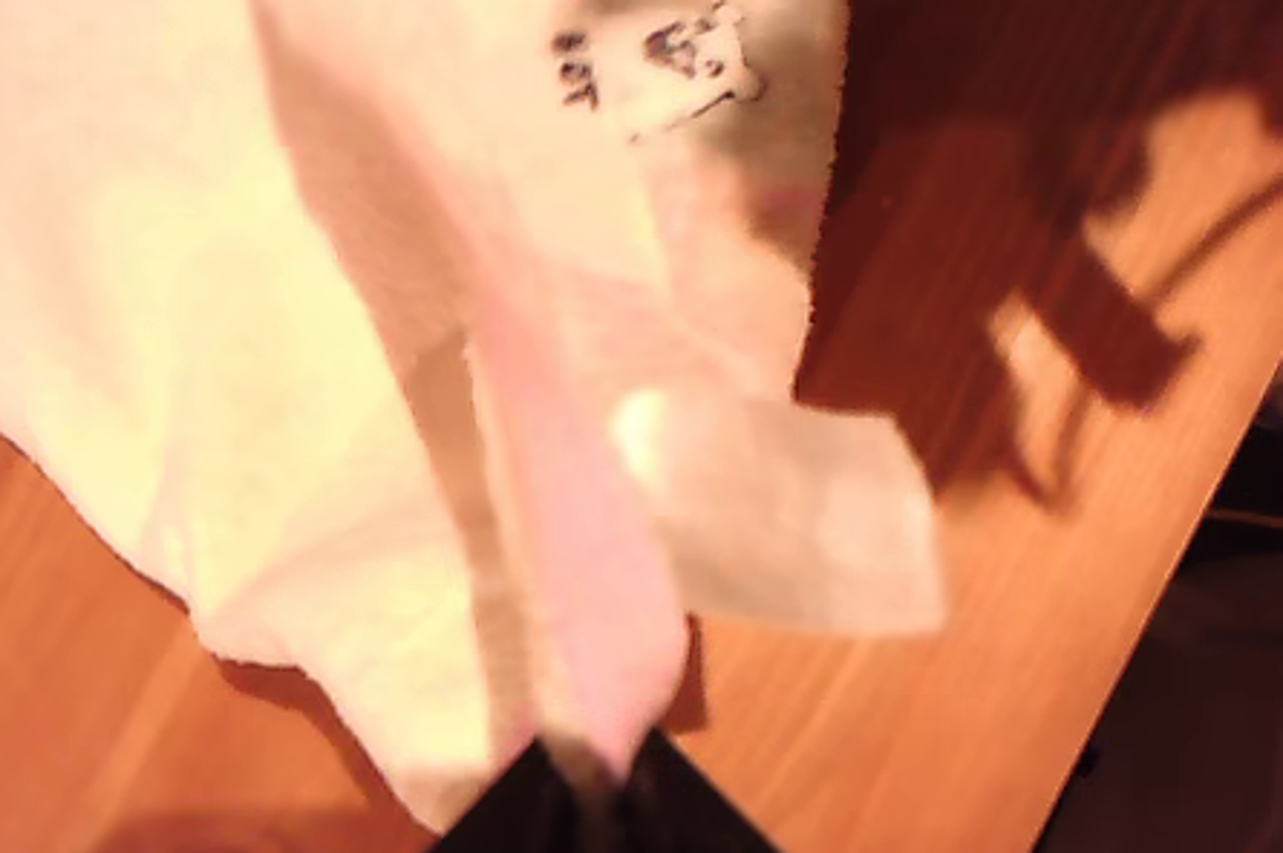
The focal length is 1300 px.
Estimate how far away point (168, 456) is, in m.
0.27
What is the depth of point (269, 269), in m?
0.26
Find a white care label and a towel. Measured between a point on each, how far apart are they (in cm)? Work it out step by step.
White care label: at (653, 67), depth ≈ 22.2 cm
Towel: at (333, 154), depth ≈ 24.9 cm
Difference across the image ≈ 6.0 cm
Depth difference = 24.9 − 22.2 = 2.7 cm
Total distance = √(difference across the image² + depth difference²) = √(6.0² + 2.7²) = 6.6 cm
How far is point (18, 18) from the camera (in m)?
0.28
